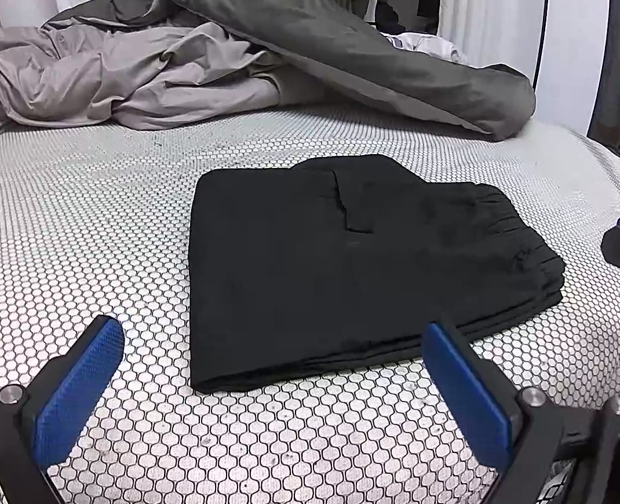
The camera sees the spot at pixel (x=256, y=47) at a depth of 872 millimeters.
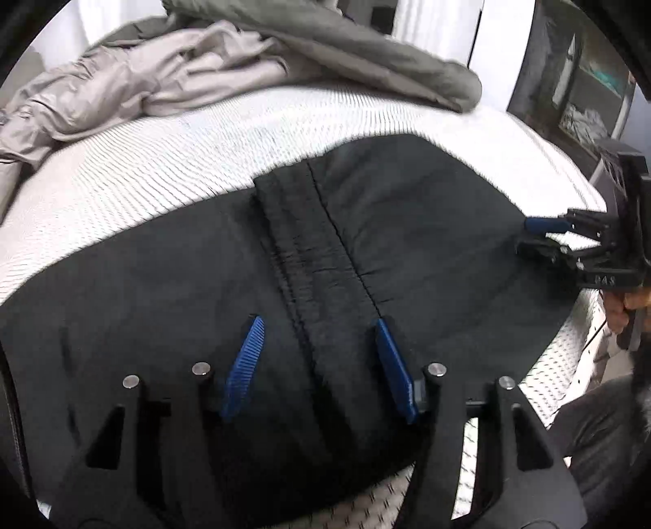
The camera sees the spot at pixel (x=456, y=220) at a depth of 182 millimeters.
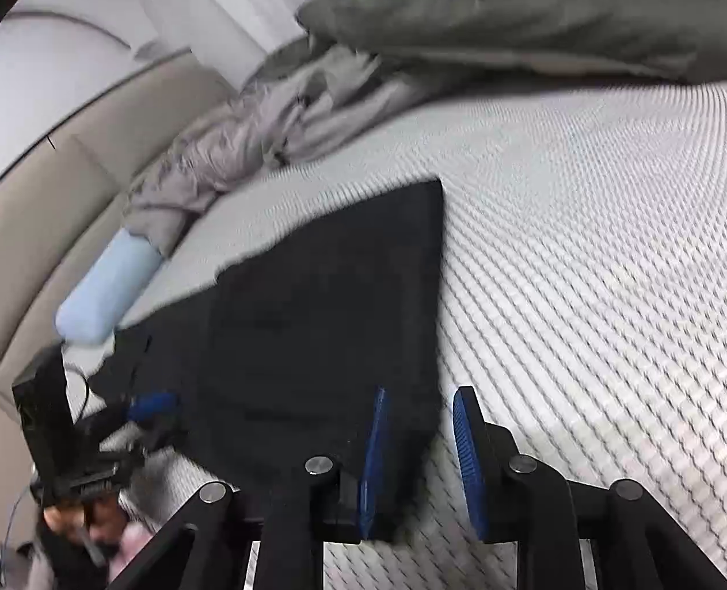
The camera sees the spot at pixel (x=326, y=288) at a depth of 305 millimeters.
